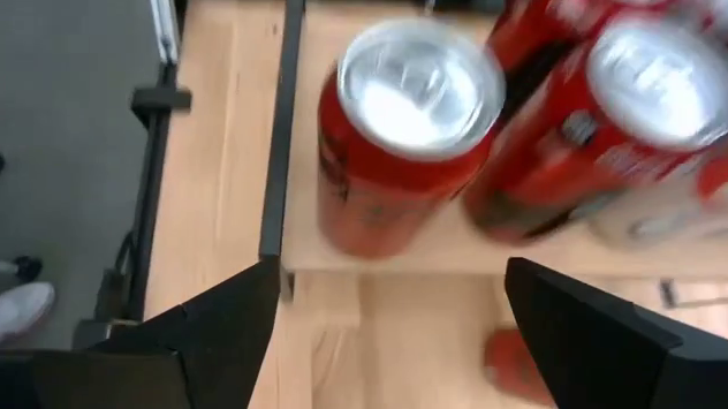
* **the surface at 92,75 depth (from camera) (m):** 1.31
* **real distance the surface at 225,381 to the surface at 334,42 (m):** 0.27
* **the surface at 684,104 depth estimate (m):** 0.14
* **range to the surface at 225,381 (m):** 0.07
* **depth reading for the surface at 632,39 (m):** 0.15
* **Distance (the surface at 186,269, the surface at 684,104) (m):** 0.37
